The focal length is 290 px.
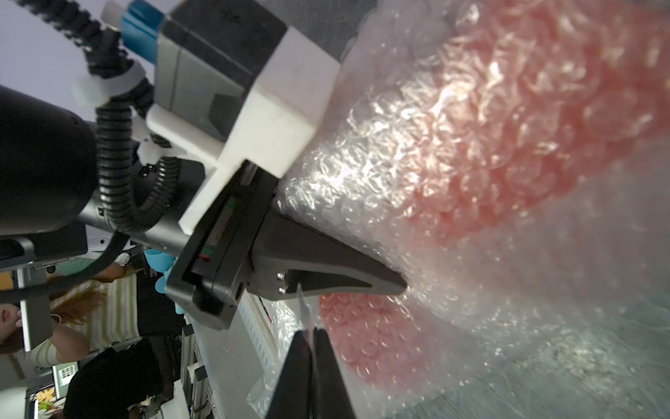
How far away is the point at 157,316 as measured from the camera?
4.432 feet

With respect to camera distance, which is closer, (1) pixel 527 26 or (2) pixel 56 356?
(1) pixel 527 26

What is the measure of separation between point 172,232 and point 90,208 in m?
0.044

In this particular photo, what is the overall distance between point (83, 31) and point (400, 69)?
0.288ft

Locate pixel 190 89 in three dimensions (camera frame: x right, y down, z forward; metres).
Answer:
(-0.041, -0.032, 0.076)

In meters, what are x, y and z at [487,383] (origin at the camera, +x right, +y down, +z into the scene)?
(0.086, 0.091, 0.185)

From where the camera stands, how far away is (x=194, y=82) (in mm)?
74

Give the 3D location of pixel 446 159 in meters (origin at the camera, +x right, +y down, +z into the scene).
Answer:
(0.031, -0.014, 0.087)

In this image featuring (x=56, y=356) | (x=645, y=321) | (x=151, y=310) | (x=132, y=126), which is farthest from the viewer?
(x=151, y=310)

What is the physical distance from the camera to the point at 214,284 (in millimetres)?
118

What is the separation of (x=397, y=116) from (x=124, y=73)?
8.3 centimetres

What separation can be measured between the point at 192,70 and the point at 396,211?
7.8 cm

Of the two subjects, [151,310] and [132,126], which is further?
[151,310]

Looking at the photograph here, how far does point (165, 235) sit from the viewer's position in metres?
0.144

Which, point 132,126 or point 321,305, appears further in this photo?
point 321,305

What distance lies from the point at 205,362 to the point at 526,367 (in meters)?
0.787

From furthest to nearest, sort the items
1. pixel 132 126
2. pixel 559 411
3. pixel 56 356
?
pixel 56 356
pixel 559 411
pixel 132 126

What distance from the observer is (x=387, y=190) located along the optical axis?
103 mm

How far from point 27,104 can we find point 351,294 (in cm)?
16.6

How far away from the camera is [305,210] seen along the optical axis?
0.411ft

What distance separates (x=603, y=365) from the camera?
144 millimetres

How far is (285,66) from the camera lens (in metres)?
0.075

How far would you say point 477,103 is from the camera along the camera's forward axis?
75 mm
